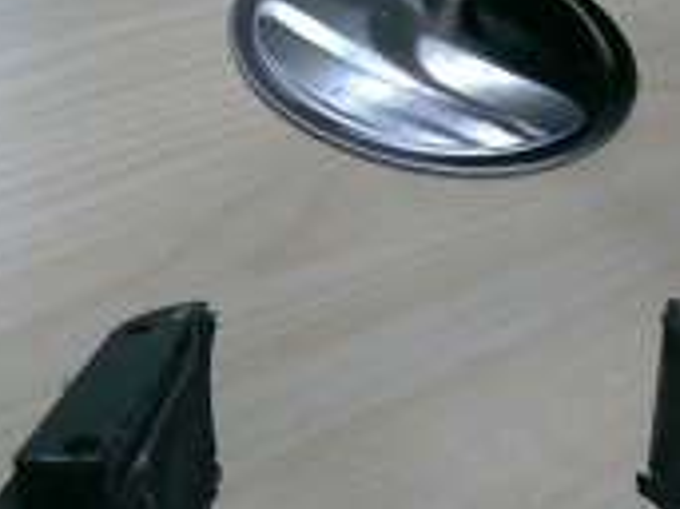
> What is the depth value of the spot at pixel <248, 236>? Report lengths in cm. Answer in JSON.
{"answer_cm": 24.8}
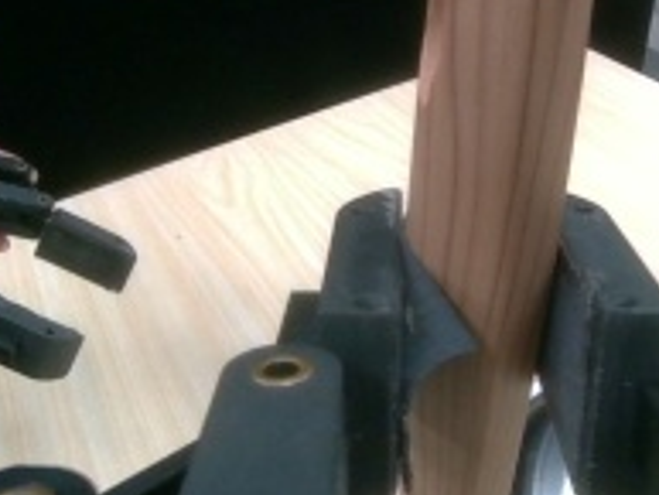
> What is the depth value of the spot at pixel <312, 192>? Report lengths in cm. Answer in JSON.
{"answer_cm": 51.4}
